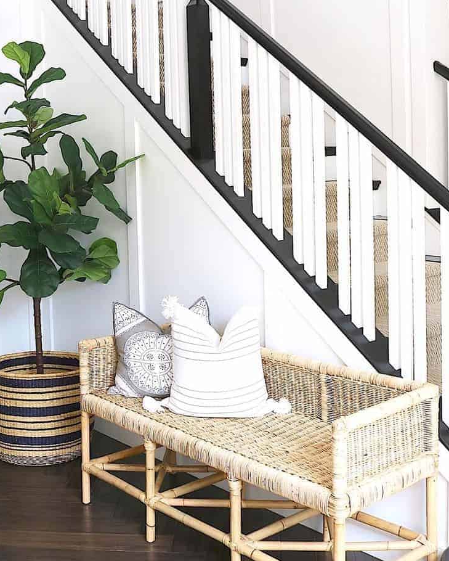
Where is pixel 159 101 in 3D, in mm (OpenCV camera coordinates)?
(-290, -797, 3612)

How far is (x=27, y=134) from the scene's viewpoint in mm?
3593

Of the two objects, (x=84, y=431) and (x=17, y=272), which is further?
(x=17, y=272)

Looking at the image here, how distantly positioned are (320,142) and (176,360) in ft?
3.06

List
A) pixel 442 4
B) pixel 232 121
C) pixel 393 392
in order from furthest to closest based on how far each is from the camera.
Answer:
pixel 442 4 → pixel 232 121 → pixel 393 392

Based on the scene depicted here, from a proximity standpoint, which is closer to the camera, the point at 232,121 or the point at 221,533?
the point at 221,533

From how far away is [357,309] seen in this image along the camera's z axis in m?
2.85

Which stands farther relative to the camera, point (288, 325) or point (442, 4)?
point (442, 4)

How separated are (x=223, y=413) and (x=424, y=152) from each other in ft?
5.91

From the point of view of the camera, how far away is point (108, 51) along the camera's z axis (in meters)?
3.89

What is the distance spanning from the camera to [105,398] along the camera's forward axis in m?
3.17

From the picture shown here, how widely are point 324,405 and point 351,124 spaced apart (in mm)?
963

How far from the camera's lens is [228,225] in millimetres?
3260

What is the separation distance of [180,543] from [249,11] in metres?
2.98

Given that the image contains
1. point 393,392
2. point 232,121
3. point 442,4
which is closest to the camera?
point 393,392

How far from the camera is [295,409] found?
2.99 meters

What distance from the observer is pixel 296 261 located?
119 inches

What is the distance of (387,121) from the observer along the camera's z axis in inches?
161

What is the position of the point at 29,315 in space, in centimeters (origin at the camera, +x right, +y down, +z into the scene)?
(-105, 19, 439)

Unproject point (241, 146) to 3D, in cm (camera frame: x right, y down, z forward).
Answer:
(7, -52, 319)

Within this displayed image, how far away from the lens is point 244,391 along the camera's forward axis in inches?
114

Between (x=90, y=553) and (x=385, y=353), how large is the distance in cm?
122

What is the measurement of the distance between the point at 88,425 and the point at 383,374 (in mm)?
1238
